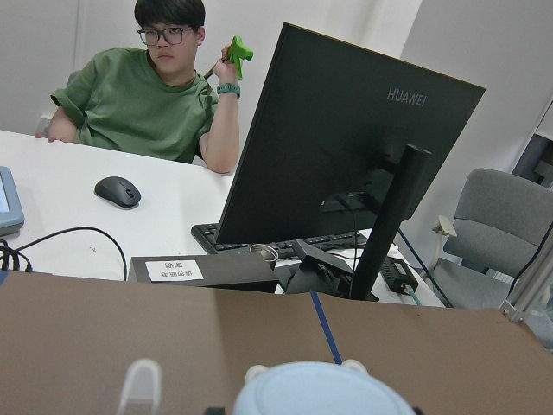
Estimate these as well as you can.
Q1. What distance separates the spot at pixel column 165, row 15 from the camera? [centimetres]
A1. ~108.9 cm.

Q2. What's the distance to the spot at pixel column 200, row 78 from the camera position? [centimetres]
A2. ~135.2 cm.

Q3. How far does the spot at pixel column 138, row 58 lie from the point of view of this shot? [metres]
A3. ~1.212 m.

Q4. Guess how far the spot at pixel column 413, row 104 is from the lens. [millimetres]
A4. ~656 mm.

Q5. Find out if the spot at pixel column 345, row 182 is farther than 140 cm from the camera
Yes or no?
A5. No.

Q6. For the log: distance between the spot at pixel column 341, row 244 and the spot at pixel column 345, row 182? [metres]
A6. ~0.347 m.

